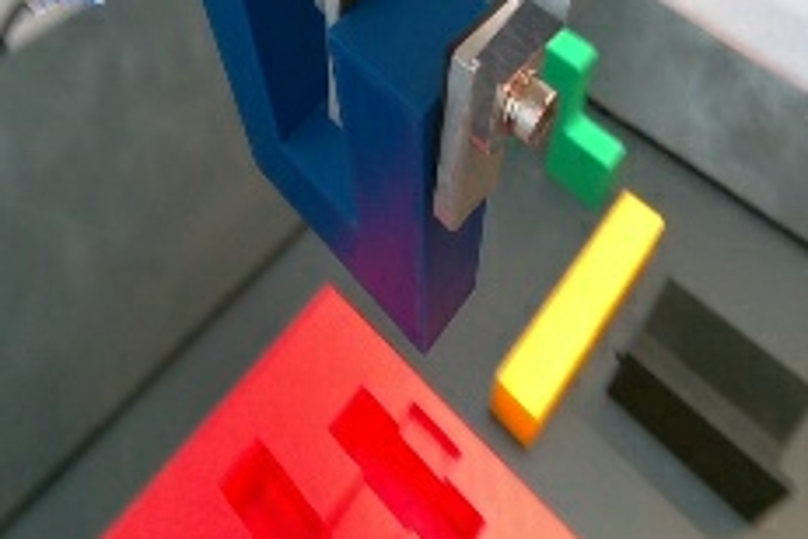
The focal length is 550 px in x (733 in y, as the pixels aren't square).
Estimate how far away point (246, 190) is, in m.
0.481
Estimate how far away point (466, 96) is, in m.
0.115
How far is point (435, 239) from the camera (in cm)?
16.3
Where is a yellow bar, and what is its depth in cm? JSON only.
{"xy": [547, 355], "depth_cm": 41.2}
